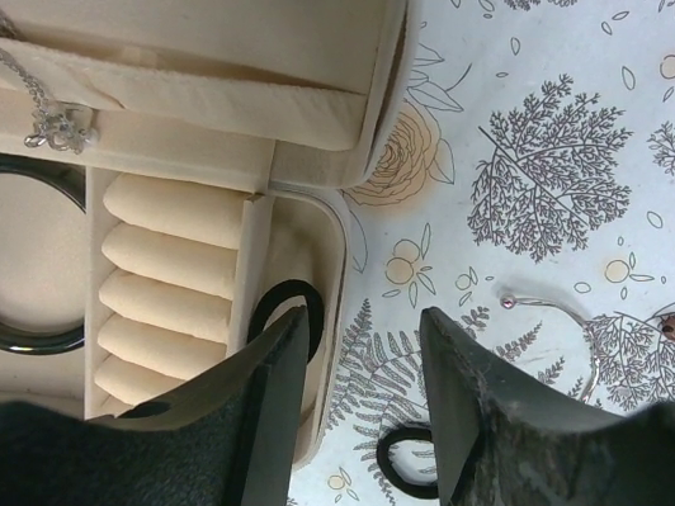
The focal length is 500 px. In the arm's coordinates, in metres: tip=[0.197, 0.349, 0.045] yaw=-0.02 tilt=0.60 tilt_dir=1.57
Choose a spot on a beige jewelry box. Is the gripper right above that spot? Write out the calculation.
Beige jewelry box: at (234, 67)
Going straight down, the gripper lands at: (368, 279)
Gap right in the image ≈ -0.029 m
Gap up in the image ≈ 0.069 m
Image right, in the arm's axes = (cos(yaw), sin(yaw)) = (cos(-0.02), sin(-0.02)) = (1.000, -0.020)
Image up, in the arm's axes = (-sin(yaw), cos(yaw)) = (0.020, 1.000)
Move = gap right · image right + gap up · image up = -0.029 · (1.000, -0.020) + 0.069 · (0.020, 1.000) = (-0.028, 0.070) m
Target = tip + move = (0.197, 0.349) + (-0.028, 0.070) = (0.169, 0.419) m
Distance to move = √((-0.028)² + 0.070²) = 0.075 m
Lined up (within 0.02 m)? 0.075 ≥ 0.02, so no
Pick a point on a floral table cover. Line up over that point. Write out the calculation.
Floral table cover: at (575, 162)
Going straight down, the gripper lands at: (368, 279)
Gap right in the image ≈ 0.072 m
Gap up in the image ≈ 0.042 m
Image right, in the arm's axes = (cos(yaw), sin(yaw)) = (cos(-0.02), sin(-0.02)) = (1.000, -0.020)
Image up, in the arm's axes = (-sin(yaw), cos(yaw)) = (0.020, 1.000)
Move = gap right · image right + gap up · image up = 0.072 · (1.000, -0.020) + 0.042 · (0.020, 1.000) = (0.073, 0.041) m
Target = tip + move = (0.197, 0.349) + (0.073, 0.041) = (0.270, 0.390) m
Distance to move = √(0.073² + 0.041²) = 0.084 m
Lined up already (within 0.02 m)? 0.084 ≥ 0.02, so no
